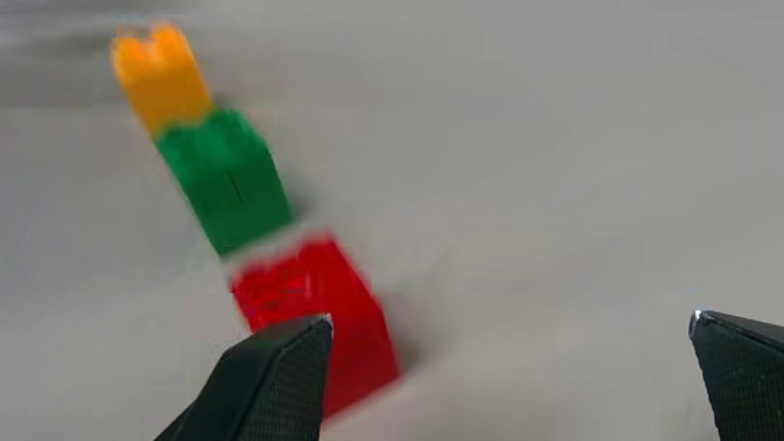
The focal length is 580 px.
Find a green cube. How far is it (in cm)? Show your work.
Position in the image: (221, 164)
Endpoints: (200, 125), (261, 235)
Apparent span = √((261 - 200)² + (235 - 125)²) = 126 px
True span ≈ 4.1 cm
Depth = focal length · true span / apparent span = 580 · 4.1 / 126 = 18.9 cm
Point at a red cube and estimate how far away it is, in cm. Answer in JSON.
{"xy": [314, 280], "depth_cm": 13.8}
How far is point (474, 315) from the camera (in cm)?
17.3
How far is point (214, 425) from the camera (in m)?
0.064
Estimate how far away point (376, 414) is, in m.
0.151
